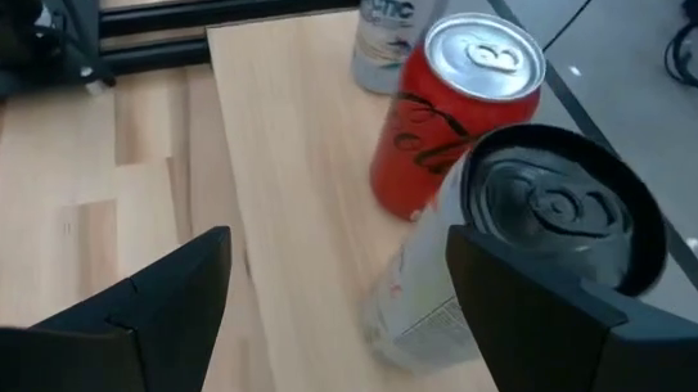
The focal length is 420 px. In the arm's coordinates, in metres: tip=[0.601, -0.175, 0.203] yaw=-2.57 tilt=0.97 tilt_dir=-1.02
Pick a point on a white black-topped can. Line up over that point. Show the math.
White black-topped can: pixel (427, 285)
Where the gripper would land: (315, 355)
Gap right in the picture ~ 0.036 m
Gap up in the picture ~ 0.004 m
Picture right, in the arm's axes = (cos(yaw), sin(yaw)) = (cos(-2.57), sin(-2.57)) = (-0.841, -0.541)
Picture up, in the arm's axes = (-sin(yaw), cos(yaw)) = (0.541, -0.841)
Move = gap right * picture right + gap up * picture up = 0.036 * (-0.841, -0.541) + 0.004 * (0.541, -0.841) = (-0.028, -0.023) m
New position = tip + move = (0.601, -0.175) + (-0.028, -0.023) = (0.573, -0.198) m
Distance to move = sqrt((-0.028)**2 + (-0.023)**2) = 0.036 m
Already lined up (within 0.02 m)? 0.036 >= 0.02, so no
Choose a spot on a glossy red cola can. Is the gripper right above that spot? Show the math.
Glossy red cola can: pixel (451, 116)
Where the gripper would land: (315, 355)
Gap right in the picture ~ 0.056 m
Gap up in the picture ~ 0.077 m
Picture right, in the arm's axes = (cos(yaw), sin(yaw)) = (cos(-2.57), sin(-2.57)) = (-0.841, -0.541)
Picture up, in the arm's axes = (-sin(yaw), cos(yaw)) = (0.541, -0.841)
Move = gap right * picture right + gap up * picture up = 0.056 * (-0.841, -0.541) + 0.077 * (0.541, -0.841) = (-0.005, -0.095) m
New position = tip + move = (0.601, -0.175) + (-0.005, -0.095) = (0.596, -0.270) m
Distance to move = sqrt((-0.005)**2 + (-0.095)**2) = 0.095 m
Lined up (within 0.02 m)? 0.095 >= 0.02, so no
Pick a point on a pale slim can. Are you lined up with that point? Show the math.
Pale slim can: pixel (404, 0)
Where the gripper would land: (315, 355)
Gap right in the picture ~ 0.052 m
Gap up in the picture ~ 0.183 m
Picture right, in the arm's axes = (cos(yaw), sin(yaw)) = (cos(-2.57), sin(-2.57)) = (-0.841, -0.541)
Picture up, in the arm's axes = (-sin(yaw), cos(yaw)) = (0.541, -0.841)
Move = gap right * picture right + gap up * picture up = 0.052 * (-0.841, -0.541) + 0.183 * (0.541, -0.841) = (0.055, -0.182) m
New position = tip + move = (0.601, -0.175) + (0.055, -0.182) = (0.656, -0.357) m
Distance to move = sqrt(0.055**2 + (-0.182)**2) = 0.190 m
Lined up (within 0.02 m)? 0.190 >= 0.02, so no
